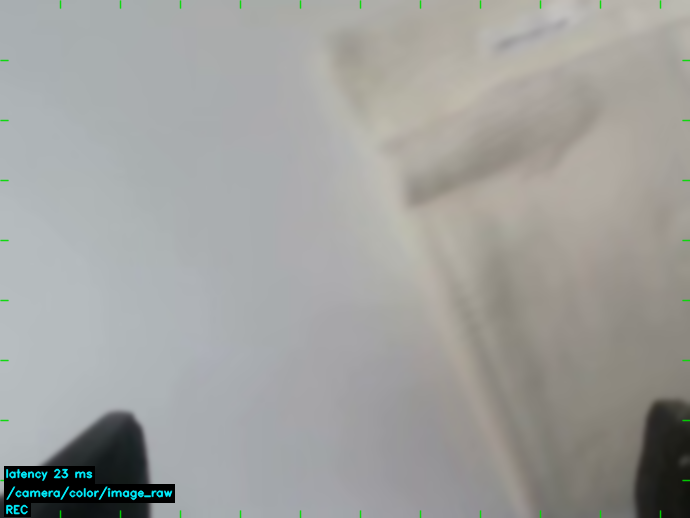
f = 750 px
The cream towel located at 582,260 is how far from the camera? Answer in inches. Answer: 8.0
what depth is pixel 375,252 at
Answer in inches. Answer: 8.2
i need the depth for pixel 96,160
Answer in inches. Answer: 8.5
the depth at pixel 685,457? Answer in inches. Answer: 4.1
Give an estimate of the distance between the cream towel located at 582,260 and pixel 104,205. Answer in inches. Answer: 5.2
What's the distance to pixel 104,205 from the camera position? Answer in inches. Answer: 8.5
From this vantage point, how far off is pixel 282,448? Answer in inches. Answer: 8.1
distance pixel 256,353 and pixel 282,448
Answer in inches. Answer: 1.0
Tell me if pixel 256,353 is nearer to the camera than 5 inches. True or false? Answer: false
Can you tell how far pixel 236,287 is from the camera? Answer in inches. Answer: 8.3
